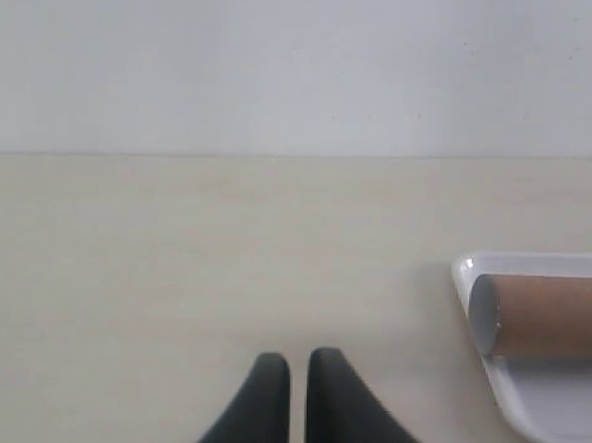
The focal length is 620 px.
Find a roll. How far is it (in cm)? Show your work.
Location: (524, 317)
Edges: (586, 359), (588, 279)
Apparent size = √((588 - 586)² + (359 - 279)²) = 80 px
True size ≈ 4.9 cm
Distance = focal length · true size / apparent size = 620 · 4.9 / 80 = 38.0 cm
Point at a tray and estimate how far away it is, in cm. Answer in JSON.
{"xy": [581, 406], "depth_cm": 37.4}
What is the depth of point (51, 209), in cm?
57.5
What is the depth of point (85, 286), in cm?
47.1
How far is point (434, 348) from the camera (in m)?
0.416
